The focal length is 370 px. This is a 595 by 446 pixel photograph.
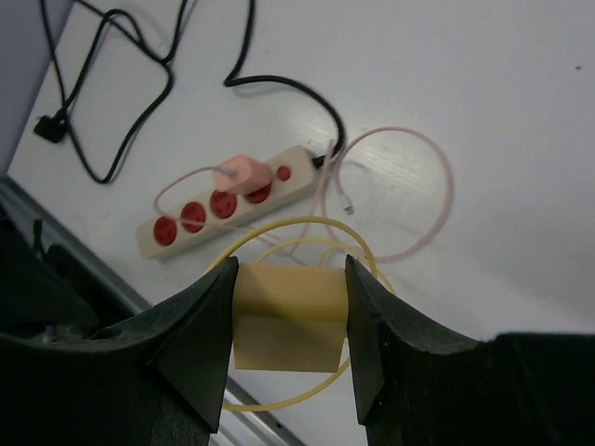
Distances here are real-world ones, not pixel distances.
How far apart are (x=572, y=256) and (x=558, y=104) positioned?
0.13m

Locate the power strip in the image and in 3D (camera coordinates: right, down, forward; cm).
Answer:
(208,210), at (-10.2, -1.5, 42.5)

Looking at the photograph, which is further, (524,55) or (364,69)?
(364,69)

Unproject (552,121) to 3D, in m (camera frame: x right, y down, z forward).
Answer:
(0.223, -0.089, 0.314)

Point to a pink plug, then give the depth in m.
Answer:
(243,173), 0.355 m

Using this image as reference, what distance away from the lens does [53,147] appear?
0.60 metres

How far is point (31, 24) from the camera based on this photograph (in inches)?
22.59

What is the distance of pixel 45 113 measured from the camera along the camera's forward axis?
0.61 m

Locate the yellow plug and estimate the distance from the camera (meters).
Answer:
(288, 316), 0.131 meters

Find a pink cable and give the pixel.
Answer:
[448,185]

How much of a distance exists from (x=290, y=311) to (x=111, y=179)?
496 mm

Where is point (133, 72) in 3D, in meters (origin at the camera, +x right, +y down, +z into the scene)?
(-0.236, -0.216, 0.528)

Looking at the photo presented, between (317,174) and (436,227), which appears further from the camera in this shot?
(317,174)

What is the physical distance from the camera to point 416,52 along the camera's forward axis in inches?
14.39

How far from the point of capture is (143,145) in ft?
1.68

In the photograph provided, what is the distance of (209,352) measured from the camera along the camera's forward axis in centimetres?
10.1

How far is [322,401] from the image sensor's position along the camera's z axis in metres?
0.39

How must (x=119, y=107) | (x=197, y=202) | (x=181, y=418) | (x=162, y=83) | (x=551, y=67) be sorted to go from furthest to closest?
(x=119, y=107), (x=162, y=83), (x=197, y=202), (x=551, y=67), (x=181, y=418)

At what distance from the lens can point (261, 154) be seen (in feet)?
1.42

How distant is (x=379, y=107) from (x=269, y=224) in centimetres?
17.1

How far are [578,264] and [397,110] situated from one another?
21.2 cm
